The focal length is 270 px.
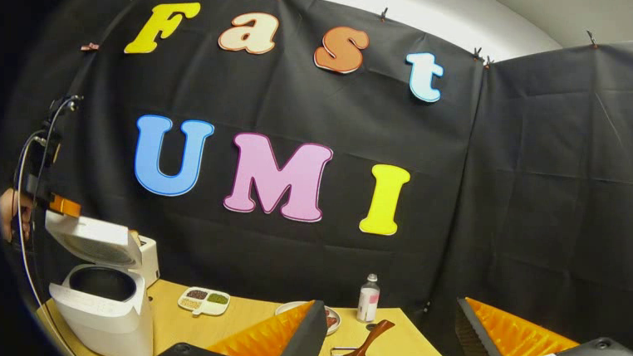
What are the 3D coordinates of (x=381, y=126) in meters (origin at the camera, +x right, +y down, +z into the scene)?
(0.257, -0.239, 1.050)

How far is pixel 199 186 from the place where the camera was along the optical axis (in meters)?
0.931

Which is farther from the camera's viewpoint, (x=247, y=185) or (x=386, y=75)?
(x=386, y=75)

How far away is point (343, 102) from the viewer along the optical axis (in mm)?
1028

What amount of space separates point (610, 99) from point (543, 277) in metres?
0.798

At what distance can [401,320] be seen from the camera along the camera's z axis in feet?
2.439

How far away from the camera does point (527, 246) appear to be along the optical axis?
70.4cm

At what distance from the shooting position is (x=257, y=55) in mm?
958

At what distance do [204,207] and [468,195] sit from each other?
3.573 feet

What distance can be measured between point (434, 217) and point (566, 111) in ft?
2.542

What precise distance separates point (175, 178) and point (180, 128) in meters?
0.206

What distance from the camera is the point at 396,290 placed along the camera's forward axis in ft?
3.407

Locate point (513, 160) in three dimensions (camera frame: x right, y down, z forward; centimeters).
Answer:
(77.8, -8.8, 86.3)

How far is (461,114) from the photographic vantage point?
1135mm

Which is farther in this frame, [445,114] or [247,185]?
[445,114]

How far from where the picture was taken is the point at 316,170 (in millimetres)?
991

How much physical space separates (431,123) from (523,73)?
55.9cm

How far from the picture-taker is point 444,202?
3.553 feet

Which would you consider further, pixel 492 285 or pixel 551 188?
pixel 492 285

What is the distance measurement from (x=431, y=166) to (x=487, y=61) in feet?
2.869

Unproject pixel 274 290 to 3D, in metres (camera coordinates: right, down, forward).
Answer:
(-0.188, 0.485, 0.963)
